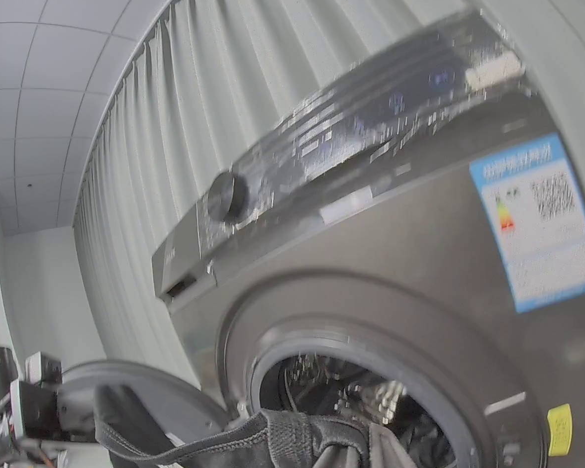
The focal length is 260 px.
(1) I want to know how far the spot at (450, 400) is from the camera. No need to be exact. Spell it out.
Solution: sixteen centimetres
(2) Quick check: how far is the spot at (450, 400) from the spot at (471, 394)? No need to be exact. Spell it out.
Solution: two centimetres
(3) Between the spot at (471, 394) and the spot at (162, 114), which is nearer the lens?
Solution: the spot at (471, 394)
(4) Which of the spot at (165, 427) and the spot at (365, 328) is at the front, depth-wise?
Solution: the spot at (365, 328)
